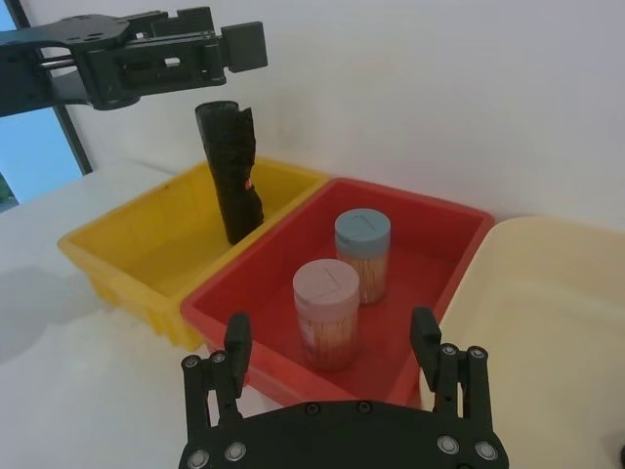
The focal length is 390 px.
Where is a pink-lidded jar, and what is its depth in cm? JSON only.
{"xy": [324, 312], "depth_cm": 28.2}
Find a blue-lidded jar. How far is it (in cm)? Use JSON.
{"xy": [363, 252], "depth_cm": 34.2}
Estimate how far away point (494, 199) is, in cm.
39.2
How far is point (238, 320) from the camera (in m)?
0.163
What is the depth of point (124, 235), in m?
0.442
